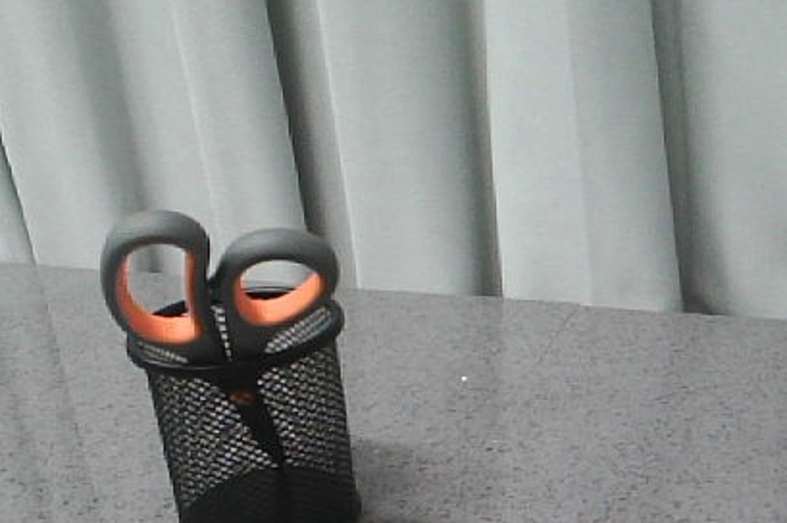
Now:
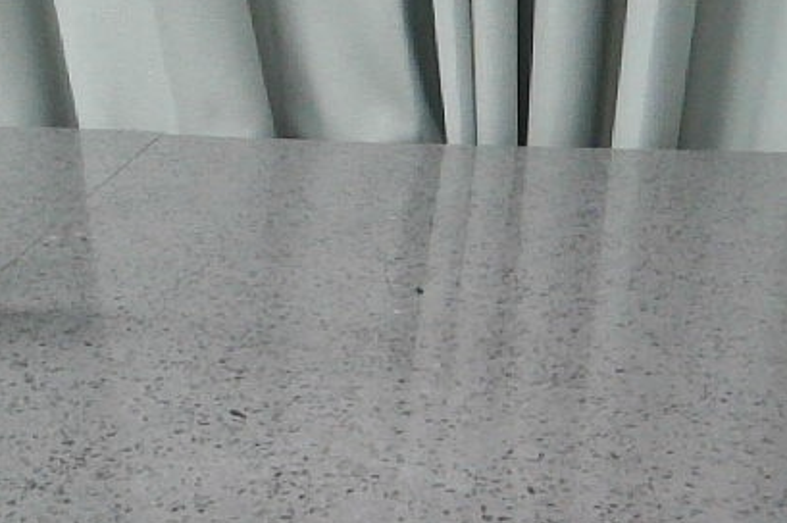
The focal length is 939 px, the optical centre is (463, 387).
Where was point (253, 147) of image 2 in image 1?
[662, 324]
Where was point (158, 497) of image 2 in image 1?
out of view
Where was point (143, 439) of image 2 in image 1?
out of view
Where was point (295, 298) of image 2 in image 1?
out of view
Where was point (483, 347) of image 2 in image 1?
out of view
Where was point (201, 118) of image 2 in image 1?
[613, 290]
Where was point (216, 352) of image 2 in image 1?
out of view
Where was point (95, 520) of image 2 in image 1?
out of view
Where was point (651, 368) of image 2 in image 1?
out of view
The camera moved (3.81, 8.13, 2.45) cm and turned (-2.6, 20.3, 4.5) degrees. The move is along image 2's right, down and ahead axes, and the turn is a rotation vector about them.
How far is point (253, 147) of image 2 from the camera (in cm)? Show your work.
In image 1: (662, 324)
Lens distortion: small
Without the rotation = (662, 324) rotated by (2.6, -20.3, -4.5) degrees = (319, 279)
Parallax in y = 279 - 147 = 132 px
Pixels from centre = 279 - 387 = -108 px
Depth = (focal length * move down - pixels from centre * move ahead) / parallax = (939 * 8.13 - (-108) * 2.45) / 132 = (7634.07 - (-264.6)) / 132 = 7898.67 / 132 = 59.8 cm
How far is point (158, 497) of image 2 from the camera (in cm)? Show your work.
In image 1: out of view, so can't triangulate
Estimated depth ≈ 26.6 cm
